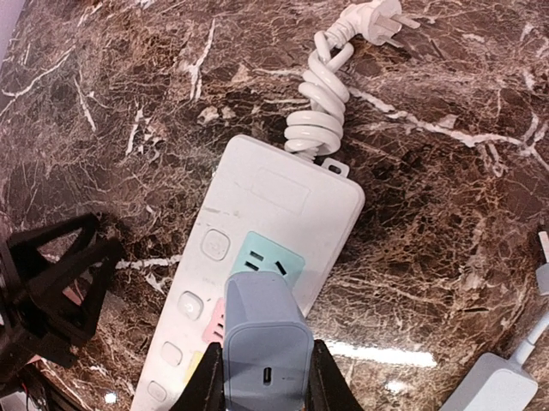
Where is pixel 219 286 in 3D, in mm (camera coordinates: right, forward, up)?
(-26, 158, -44)

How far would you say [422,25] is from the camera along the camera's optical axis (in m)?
0.150

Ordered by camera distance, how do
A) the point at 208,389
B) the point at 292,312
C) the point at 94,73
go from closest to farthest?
the point at 208,389 < the point at 292,312 < the point at 94,73

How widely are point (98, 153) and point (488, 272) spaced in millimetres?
310

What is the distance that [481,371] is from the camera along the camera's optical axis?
0.123 metres

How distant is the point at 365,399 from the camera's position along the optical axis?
6.25 inches

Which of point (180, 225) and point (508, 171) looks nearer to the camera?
point (508, 171)

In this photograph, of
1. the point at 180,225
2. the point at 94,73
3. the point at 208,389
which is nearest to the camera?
the point at 208,389

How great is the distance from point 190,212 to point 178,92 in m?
0.091

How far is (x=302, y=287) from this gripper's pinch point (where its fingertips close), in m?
0.053

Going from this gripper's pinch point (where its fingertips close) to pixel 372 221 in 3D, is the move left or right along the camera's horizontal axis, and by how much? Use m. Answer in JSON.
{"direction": "right", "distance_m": 0.061}

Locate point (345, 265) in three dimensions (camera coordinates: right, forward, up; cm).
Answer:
(4.6, 16.6, -3.5)

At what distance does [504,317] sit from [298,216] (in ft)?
0.487

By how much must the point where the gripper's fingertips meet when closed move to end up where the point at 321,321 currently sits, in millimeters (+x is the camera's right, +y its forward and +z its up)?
(33, 76, -19)

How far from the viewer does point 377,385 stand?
157 millimetres

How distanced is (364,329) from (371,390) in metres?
0.047

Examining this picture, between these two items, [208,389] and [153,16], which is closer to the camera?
[208,389]

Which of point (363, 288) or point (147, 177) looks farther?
point (147, 177)

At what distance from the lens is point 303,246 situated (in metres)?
0.143

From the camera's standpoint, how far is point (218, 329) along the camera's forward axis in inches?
6.23

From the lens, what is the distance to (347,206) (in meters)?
0.136

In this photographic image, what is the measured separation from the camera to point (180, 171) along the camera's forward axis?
20.2 cm

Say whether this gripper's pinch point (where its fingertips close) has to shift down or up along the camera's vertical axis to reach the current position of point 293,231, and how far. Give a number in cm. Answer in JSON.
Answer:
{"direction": "up", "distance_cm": 3.9}

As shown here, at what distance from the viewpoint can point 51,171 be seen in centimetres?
25.7

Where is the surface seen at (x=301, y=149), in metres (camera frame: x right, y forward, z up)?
(0.018, 0.151, 0.030)

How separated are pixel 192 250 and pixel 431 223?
0.454 feet

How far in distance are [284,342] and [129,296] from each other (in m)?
0.185
